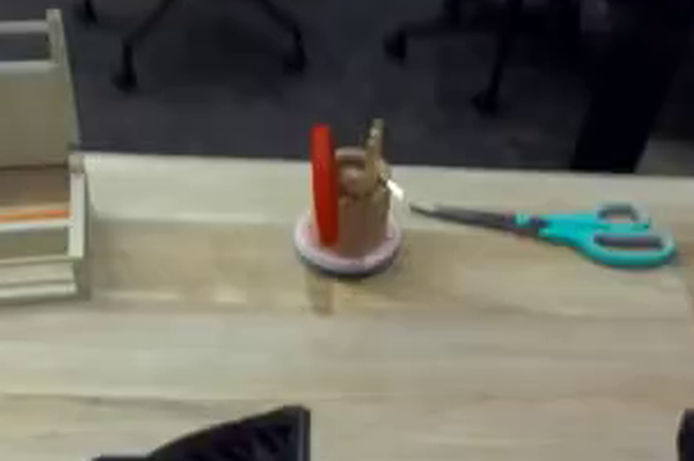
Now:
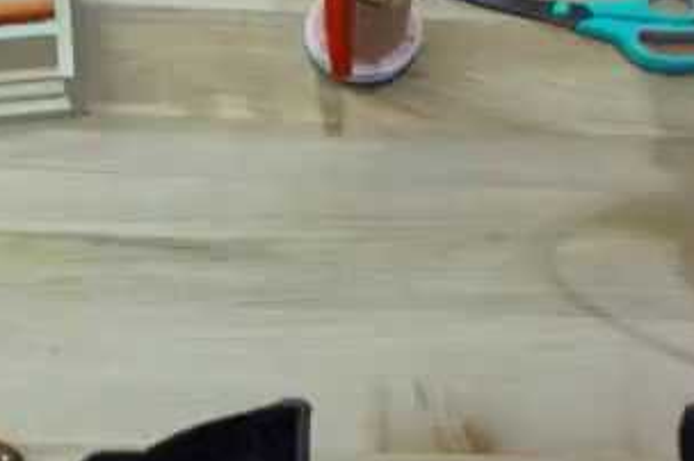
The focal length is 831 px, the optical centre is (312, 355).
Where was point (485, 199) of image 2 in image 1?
[470, 366]
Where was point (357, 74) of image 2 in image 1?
[343, 262]
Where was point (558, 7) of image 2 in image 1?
[520, 219]
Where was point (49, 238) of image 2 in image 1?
[43, 399]
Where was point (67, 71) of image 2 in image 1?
[77, 254]
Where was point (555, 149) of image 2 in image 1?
[532, 326]
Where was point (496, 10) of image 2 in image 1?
[465, 222]
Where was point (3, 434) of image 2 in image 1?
out of view
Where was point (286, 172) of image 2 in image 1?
[278, 344]
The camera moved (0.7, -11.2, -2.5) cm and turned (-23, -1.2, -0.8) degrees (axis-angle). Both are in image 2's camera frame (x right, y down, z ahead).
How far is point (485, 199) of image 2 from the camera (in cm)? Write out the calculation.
Same point in image 1: (470, 366)
Lens distortion: small
With the camera's turn undone = (470, 366) rotated by (23, 1.2, 0.8) degrees = (504, 17)
Disparity in y = 17 − 199 = -182 px
Pixels from centre = 17 − 355 = -338 px
Depth = (focal length × move down − pixels from centre × move ahead) / disparity = (831 × (-11.2) − (-338) × (-2.5)) / (-182) = (-9307.2 − 845) / (-182) = -10152.2 / (-182) = 55.8 cm
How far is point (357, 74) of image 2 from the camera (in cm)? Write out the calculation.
Same point in image 1: (343, 262)
Lens distortion: small
With the camera's turn undone = (343, 262) rotated by (23, 1.2, 0.8) degrees = (370, -113)
Disparity in y = -113 − 74 = -187 px
Pixels from centre = -113 − 355 = -468 px
Depth = (focal length × move down − pixels from centre × move ahead) / disparity = (831 × (-11.2) − (-468) × (-2.5)) / (-187) = (-9307.2 − 1170) / (-187) = -10477.2 / (-187) = 56.0 cm
